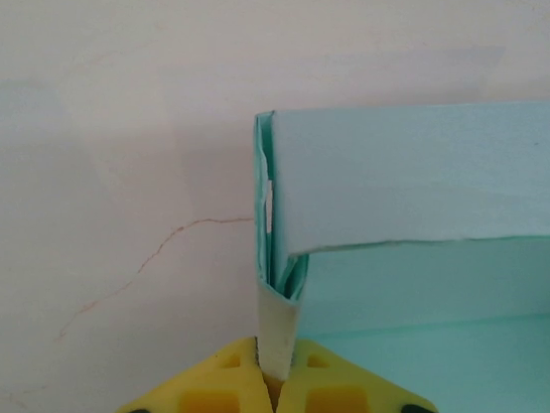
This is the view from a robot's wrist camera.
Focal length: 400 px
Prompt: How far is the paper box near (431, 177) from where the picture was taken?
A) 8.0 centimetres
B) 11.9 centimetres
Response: A

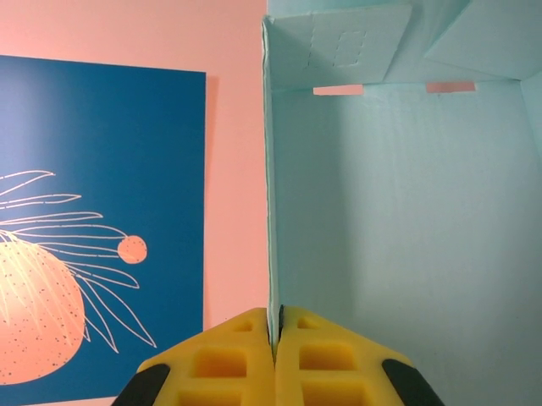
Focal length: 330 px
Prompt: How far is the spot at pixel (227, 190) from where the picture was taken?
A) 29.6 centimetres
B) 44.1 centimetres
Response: B

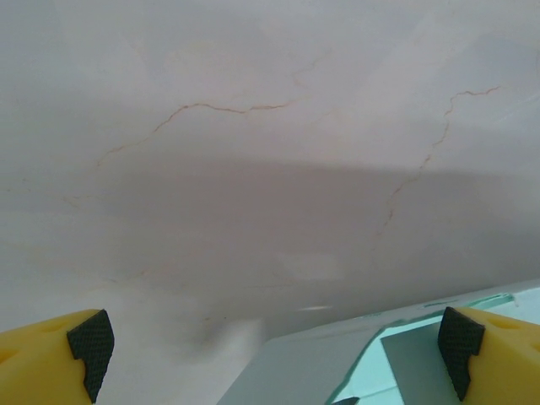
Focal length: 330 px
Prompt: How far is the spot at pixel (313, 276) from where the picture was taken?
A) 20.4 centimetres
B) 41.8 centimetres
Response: A

